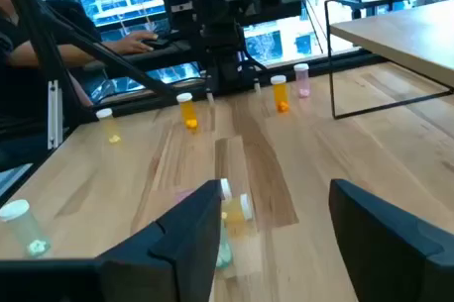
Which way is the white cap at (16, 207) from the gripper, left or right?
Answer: Left.
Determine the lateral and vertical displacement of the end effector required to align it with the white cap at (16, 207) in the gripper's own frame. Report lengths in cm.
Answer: Left 25.7 cm and down 13.1 cm.
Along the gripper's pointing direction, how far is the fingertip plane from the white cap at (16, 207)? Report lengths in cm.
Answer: 19.0 cm.
